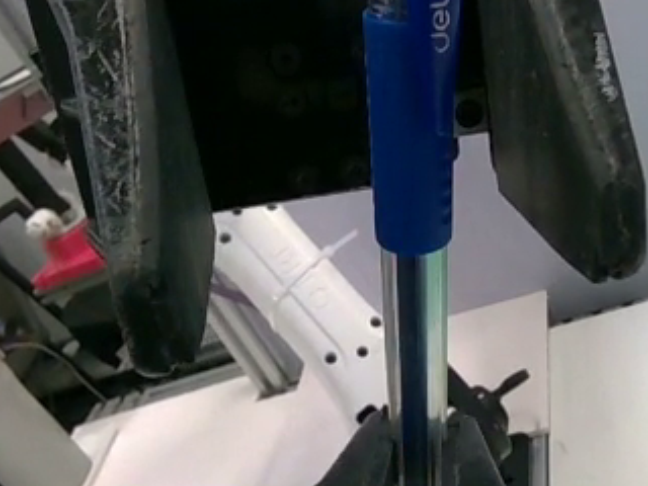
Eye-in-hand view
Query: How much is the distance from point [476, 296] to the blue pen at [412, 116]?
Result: About 0.700m, straight-line.
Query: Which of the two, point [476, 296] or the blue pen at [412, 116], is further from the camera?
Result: That would be point [476, 296].
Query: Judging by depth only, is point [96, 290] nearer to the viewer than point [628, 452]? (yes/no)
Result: no
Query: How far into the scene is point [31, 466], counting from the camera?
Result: Somewhere near 0.837m.
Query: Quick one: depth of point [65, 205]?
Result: About 1.461m from the camera.
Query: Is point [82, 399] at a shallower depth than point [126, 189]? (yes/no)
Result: no
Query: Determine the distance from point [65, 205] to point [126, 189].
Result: approx 1.433m
